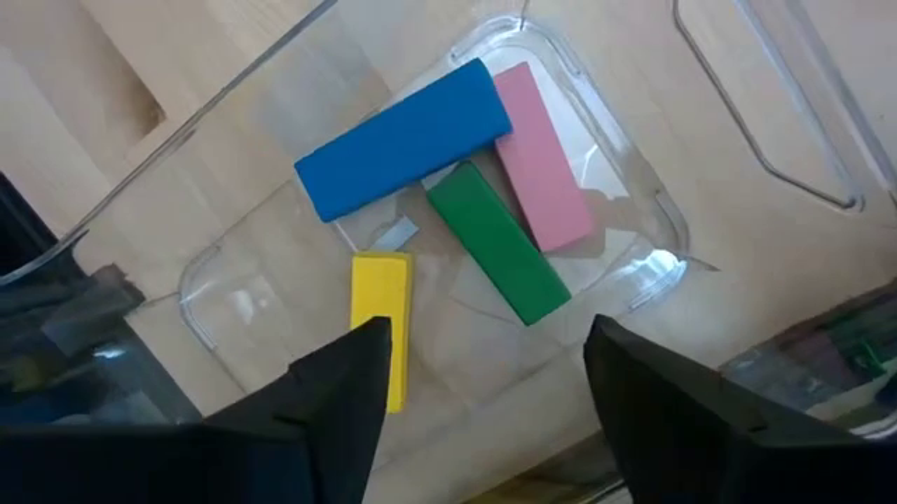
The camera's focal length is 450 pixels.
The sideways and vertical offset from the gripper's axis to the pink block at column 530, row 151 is 22 millimetres to the right and 30 millimetres up.
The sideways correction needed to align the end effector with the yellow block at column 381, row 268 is 41 millimetres to the left.
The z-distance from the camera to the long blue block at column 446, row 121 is 179 millimetres.
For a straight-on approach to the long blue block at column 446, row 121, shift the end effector 13 millimetres to the left and 43 millimetres up.
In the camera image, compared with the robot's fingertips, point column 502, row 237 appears higher.
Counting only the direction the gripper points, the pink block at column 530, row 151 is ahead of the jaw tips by 95 millimetres.
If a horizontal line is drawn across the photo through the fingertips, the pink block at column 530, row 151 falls above it.
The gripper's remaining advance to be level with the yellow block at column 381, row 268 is 89 millimetres.
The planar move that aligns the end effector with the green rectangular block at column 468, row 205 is 3 millimetres to the left and 8 millimetres up.
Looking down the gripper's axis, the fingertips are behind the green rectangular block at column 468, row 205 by 93 millimetres.
